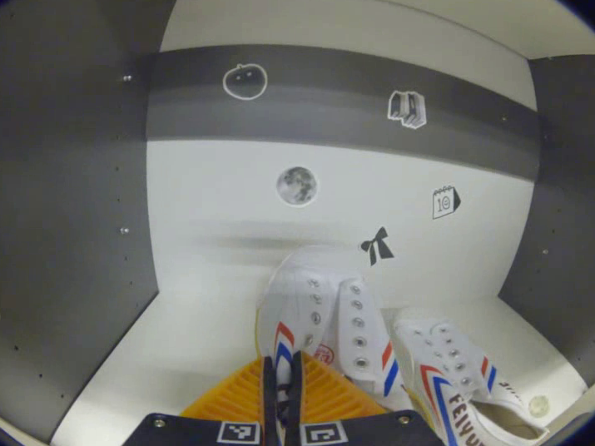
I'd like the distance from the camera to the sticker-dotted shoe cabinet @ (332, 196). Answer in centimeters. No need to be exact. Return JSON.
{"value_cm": 27}

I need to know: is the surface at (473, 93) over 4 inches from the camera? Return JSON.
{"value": true}

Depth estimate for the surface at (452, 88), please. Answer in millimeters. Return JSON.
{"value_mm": 232}

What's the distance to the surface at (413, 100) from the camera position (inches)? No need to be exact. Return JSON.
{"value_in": 9}

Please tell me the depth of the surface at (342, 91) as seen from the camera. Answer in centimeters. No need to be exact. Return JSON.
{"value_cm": 24}

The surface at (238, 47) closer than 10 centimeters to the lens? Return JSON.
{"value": false}

